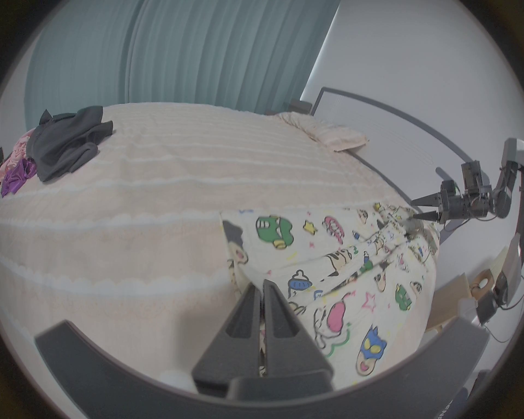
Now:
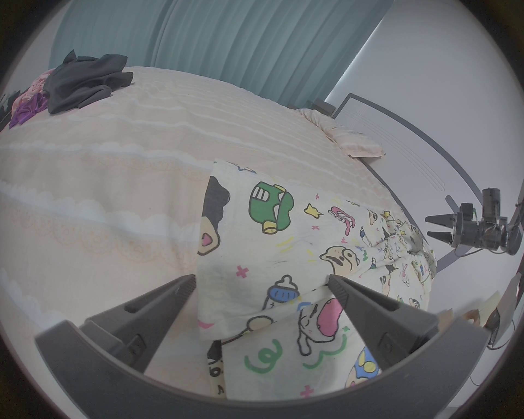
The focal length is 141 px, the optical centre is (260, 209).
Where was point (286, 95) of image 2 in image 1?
[262, 101]
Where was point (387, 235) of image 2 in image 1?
[382, 225]
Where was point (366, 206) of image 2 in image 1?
[358, 205]
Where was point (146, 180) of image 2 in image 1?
[170, 248]
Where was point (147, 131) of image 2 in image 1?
[150, 193]
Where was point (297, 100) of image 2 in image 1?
[274, 104]
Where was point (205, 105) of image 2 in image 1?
[191, 143]
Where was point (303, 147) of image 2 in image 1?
[290, 161]
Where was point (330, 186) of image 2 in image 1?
[321, 198]
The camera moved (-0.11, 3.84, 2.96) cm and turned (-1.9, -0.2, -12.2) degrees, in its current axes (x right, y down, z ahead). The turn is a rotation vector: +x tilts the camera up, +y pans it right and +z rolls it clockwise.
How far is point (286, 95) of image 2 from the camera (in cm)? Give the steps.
Same point in image 1: (262, 101)
Lens distortion: too large to triangulate
Estimated depth ≈ 122.7 cm
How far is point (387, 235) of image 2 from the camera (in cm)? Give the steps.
Same point in image 1: (382, 225)
Lens distortion: too large to triangulate
Estimated depth ≈ 23.5 cm
